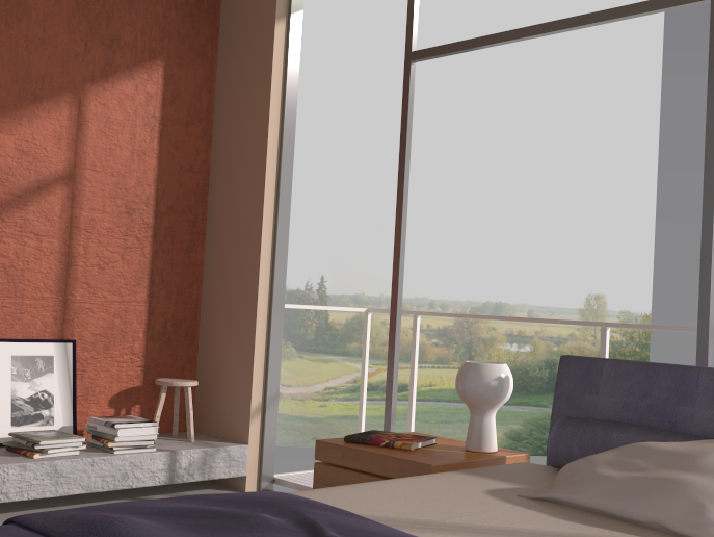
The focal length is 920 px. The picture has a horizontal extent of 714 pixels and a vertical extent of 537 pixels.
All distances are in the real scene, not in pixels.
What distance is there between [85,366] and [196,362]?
724 millimetres

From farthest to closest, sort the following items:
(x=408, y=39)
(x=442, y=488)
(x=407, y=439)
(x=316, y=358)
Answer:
(x=316, y=358), (x=408, y=39), (x=407, y=439), (x=442, y=488)

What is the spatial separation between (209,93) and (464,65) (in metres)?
17.7

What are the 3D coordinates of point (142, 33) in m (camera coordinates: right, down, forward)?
(-1.25, -1.38, 5.49)

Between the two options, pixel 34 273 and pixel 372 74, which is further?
pixel 372 74

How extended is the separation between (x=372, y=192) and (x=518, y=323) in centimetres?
480

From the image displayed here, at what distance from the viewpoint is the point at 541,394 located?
22459 mm

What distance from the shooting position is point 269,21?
17.9ft

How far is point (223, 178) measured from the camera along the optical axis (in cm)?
569

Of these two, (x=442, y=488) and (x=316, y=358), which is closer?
(x=442, y=488)

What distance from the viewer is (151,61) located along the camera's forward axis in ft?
18.1

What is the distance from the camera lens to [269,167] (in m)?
5.39

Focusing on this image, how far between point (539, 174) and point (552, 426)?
65.3 feet

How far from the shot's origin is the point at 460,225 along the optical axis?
2252cm

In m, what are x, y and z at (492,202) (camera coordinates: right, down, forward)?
(3.33, -1.63, 22.57)

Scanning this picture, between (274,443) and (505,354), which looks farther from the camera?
(505,354)

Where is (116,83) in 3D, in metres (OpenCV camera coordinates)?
(-1.37, -1.06, 5.38)

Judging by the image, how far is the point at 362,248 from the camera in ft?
73.4

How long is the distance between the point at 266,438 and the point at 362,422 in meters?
0.77

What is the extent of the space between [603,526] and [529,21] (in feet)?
71.8

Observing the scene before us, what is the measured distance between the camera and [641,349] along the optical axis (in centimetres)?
2262

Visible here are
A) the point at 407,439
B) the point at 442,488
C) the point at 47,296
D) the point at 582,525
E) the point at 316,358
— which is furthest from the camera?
the point at 316,358

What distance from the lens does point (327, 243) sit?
22340 mm
